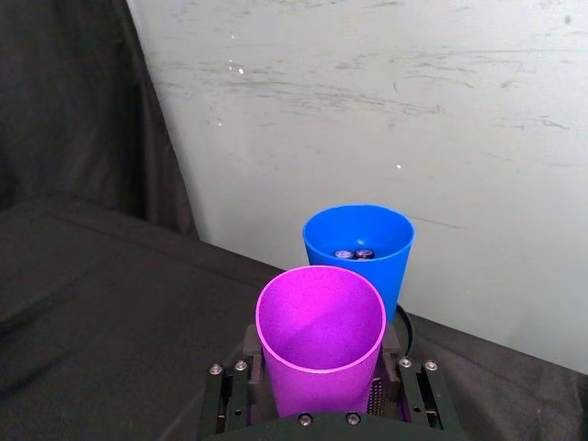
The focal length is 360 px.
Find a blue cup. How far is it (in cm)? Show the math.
Pixel: (358, 246)
Opposite edges: (320, 211), (404, 276)
Apparent span = √((404 - 320)² + (276 - 211)²) = 106 px
True span ≈ 6.8 cm
Distance from the camera = focal length · true span / apparent span = 360 · 6.8 / 106 = 23.1 cm
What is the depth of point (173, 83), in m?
0.802
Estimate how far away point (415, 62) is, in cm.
49.6
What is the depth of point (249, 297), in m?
0.422
